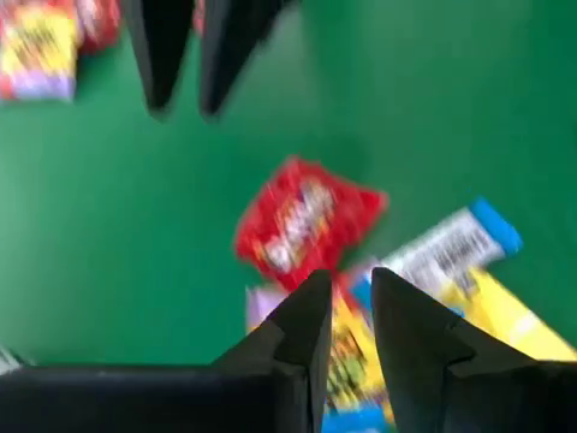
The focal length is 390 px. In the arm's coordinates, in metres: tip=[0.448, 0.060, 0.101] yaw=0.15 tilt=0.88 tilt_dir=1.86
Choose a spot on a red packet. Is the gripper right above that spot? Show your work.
Red packet: pixel (307, 221)
Going straight down, the gripper lands at: (373, 358)
Error right in the picture ≈ -0.033 m
Error up in the picture ≈ 0.076 m
Picture right, in the arm's axes = (cos(yaw), sin(yaw)) = (cos(0.15), sin(0.15)) = (0.989, 0.149)
Picture up, in the arm's axes = (-sin(yaw), cos(yaw)) = (-0.149, 0.989)
Move = error right × picture right + error up × picture up = -0.033 × (0.989, 0.149) + 0.076 × (-0.149, 0.989) = (-0.044, 0.070) m
Goal = tip + move = (0.448, 0.060) + (-0.044, 0.070) = (0.404, 0.130) m
Length of the move = √((-0.044)² + 0.070²) = 0.083 m
Lined up (within 0.02 m)? 0.083 ≥ 0.02, so no
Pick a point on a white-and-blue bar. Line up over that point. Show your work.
White-and-blue bar: pixel (444, 250)
Going straight down, the gripper lands at: (373, 358)
Error right in the picture ≈ 0.041 m
Error up in the picture ≈ 0.053 m
Picture right, in the arm's axes = (cos(yaw), sin(yaw)) = (cos(0.15), sin(0.15)) = (0.989, 0.149)
Picture up, in the arm's axes = (-sin(yaw), cos(yaw)) = (-0.149, 0.989)
Move = error right × picture right + error up × picture up = 0.041 × (0.989, 0.149) + 0.053 × (-0.149, 0.989) = (0.033, 0.059) m
Goal = tip + move = (0.448, 0.060) + (0.033, 0.059) = (0.481, 0.119) m
Length of the move = √(0.033² + 0.059²) = 0.068 m
Lined up before moving (within 0.02 m)? 0.068 ≥ 0.02, so no
